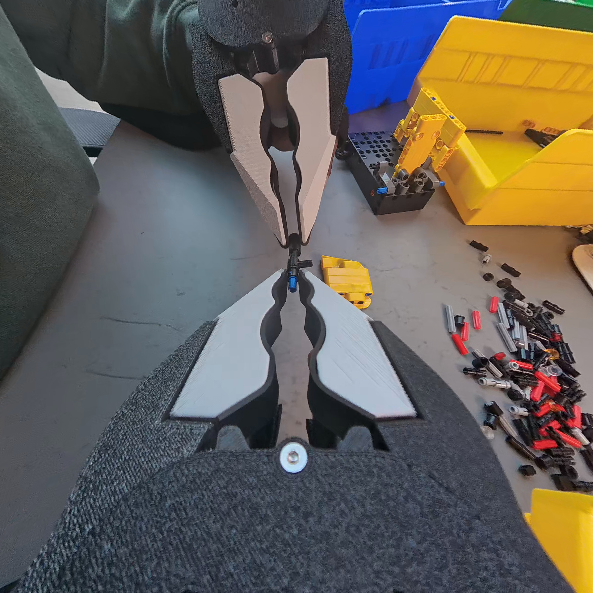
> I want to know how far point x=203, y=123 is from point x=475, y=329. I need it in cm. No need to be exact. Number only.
34
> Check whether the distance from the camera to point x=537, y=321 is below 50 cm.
Yep.
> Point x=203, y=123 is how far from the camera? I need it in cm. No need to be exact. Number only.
27
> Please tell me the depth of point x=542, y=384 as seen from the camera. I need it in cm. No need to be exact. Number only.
18
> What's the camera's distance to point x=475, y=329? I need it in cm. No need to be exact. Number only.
20
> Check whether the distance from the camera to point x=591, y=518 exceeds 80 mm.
Yep.
